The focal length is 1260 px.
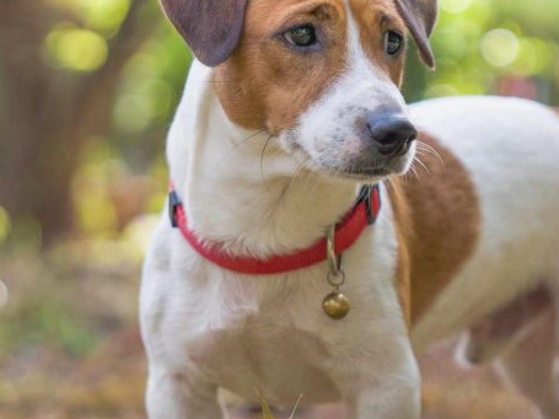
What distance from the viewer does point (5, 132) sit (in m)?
9.12

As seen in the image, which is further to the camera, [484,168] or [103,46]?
[103,46]

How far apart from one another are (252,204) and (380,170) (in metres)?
0.38

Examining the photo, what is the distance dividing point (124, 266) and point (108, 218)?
8.98 ft

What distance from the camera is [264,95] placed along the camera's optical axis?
8.57 ft

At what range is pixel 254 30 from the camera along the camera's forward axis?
2.63 meters

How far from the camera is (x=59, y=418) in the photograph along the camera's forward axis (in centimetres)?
466

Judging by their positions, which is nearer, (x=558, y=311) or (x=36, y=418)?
(x=558, y=311)

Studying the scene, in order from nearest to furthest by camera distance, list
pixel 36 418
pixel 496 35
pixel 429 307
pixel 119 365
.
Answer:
pixel 429 307 < pixel 36 418 < pixel 119 365 < pixel 496 35

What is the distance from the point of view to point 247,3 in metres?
2.68

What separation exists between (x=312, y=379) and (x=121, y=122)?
10.6 m

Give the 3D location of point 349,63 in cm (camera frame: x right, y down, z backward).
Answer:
(14, -30, -257)

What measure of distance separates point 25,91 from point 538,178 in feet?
20.3

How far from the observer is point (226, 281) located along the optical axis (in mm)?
2731

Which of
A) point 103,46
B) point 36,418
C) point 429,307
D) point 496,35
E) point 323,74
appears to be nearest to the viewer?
point 323,74

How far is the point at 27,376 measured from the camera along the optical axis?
5.35m

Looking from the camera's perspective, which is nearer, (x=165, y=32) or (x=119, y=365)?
(x=119, y=365)

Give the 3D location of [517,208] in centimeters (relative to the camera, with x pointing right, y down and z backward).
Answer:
(62, 0, -327)

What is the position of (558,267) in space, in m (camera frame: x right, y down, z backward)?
(0.76, 0.16, -3.39)

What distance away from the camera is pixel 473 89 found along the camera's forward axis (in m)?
10.4

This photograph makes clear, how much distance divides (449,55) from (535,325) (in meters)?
7.02

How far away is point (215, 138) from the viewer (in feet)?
9.00

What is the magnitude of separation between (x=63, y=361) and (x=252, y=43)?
3.43m
